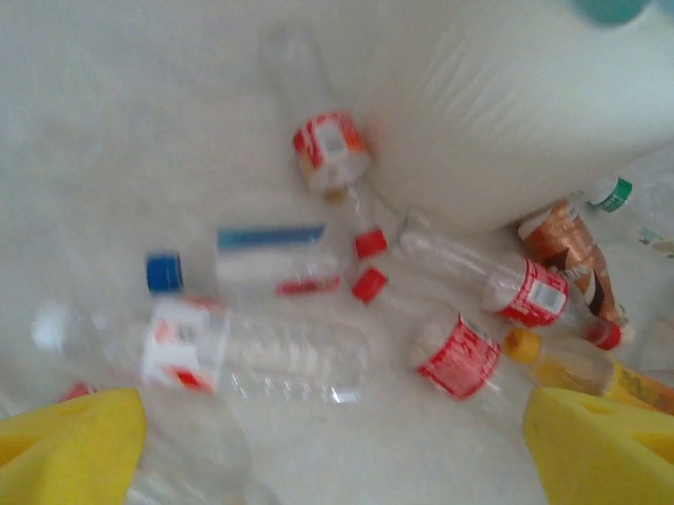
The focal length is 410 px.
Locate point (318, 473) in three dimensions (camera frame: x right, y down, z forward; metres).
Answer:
(-0.010, 0.172, 0.321)

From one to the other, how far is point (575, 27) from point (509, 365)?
0.821ft

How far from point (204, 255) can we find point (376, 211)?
0.171 meters

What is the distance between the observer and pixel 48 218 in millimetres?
328

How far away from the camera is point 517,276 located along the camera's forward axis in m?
0.366

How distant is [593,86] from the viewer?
217 mm

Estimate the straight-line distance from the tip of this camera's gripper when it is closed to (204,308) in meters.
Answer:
0.210

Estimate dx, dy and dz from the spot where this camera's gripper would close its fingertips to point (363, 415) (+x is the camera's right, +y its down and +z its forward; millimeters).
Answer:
(27, 100, 253)

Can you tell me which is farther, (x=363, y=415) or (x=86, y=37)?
(x=86, y=37)

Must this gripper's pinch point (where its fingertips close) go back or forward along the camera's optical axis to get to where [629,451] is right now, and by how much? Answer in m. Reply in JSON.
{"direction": "back", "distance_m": 0.030}

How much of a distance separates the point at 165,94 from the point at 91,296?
0.202 metres

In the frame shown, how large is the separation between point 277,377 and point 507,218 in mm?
258

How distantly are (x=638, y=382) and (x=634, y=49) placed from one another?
0.301m

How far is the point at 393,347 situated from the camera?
0.373 meters

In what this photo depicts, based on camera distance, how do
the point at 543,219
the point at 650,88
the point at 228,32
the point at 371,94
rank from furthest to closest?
the point at 228,32 > the point at 543,219 > the point at 371,94 > the point at 650,88

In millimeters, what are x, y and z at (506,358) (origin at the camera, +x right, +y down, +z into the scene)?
(147, 88, 345)

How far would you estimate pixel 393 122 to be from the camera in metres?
0.345

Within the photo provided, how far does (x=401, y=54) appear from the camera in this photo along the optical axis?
306mm

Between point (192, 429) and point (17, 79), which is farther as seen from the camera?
point (17, 79)

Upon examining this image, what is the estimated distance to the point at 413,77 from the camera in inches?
11.86

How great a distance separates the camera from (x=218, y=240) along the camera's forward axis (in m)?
0.347

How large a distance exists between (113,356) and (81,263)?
0.078 m

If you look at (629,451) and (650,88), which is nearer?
(629,451)

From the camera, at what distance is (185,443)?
30.4 centimetres

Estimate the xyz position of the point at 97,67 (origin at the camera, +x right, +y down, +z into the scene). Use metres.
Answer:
(-0.218, -0.174, 0.383)

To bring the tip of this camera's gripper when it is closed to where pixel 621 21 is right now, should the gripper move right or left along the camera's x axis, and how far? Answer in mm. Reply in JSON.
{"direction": "right", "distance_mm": 131}

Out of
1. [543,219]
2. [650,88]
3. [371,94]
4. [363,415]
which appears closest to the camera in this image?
[650,88]
